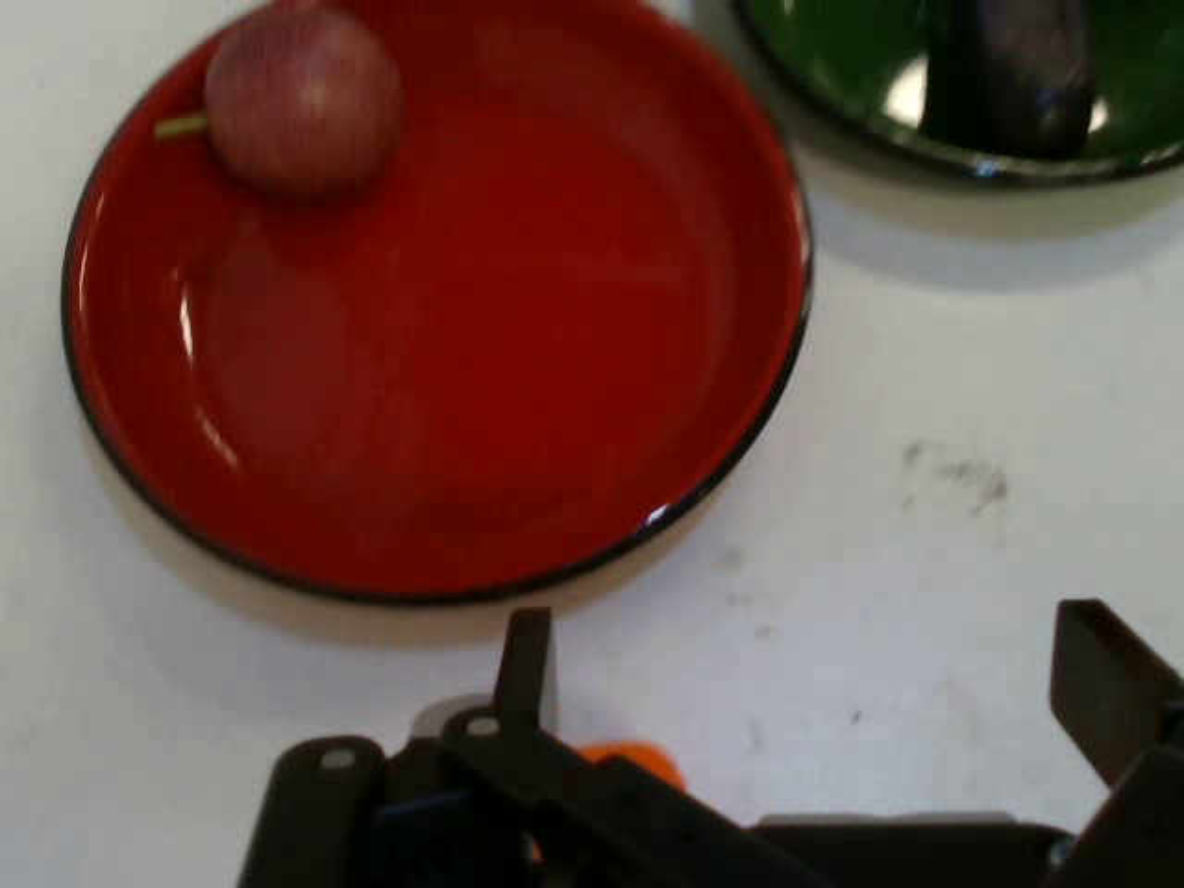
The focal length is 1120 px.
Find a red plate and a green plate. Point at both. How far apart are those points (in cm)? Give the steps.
Red plate: pixel (457, 380), depth ≈ 38.9 cm
Green plate: pixel (853, 56), depth ≈ 44.3 cm
Gap across the image ≈ 19.8 cm
Depth gap = 44.3 − 38.9 = 5.4 cm
Distance = √(gap across the image² + depth gap²) = √(19.8² + 5.4²) = 20.5 cm
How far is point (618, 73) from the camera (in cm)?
42.1
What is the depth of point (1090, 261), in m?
0.408
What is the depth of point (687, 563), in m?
0.364
